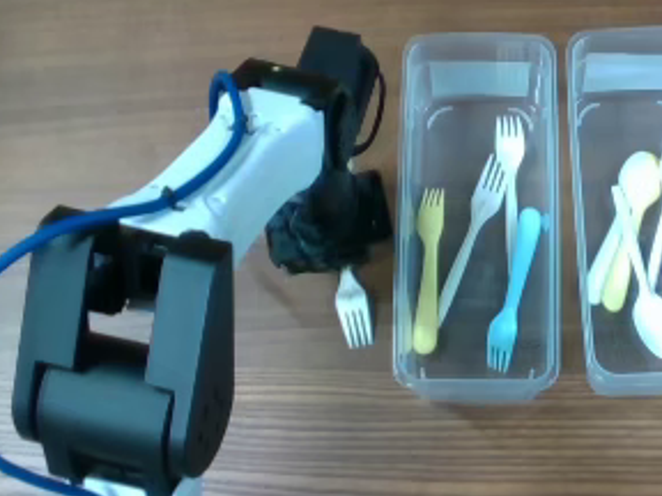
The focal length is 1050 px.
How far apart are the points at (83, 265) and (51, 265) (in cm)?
1.6
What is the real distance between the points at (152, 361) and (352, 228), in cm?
34.8
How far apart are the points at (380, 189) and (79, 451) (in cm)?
38.8
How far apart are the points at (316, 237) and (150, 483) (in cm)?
32.8
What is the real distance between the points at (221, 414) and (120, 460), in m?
0.055
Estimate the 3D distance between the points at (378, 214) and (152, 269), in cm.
33.3
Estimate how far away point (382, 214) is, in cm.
84.8
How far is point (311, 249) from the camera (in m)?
0.838
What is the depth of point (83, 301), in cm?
50.3
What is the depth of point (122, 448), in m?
0.515
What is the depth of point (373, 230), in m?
0.842
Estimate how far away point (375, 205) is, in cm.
85.1
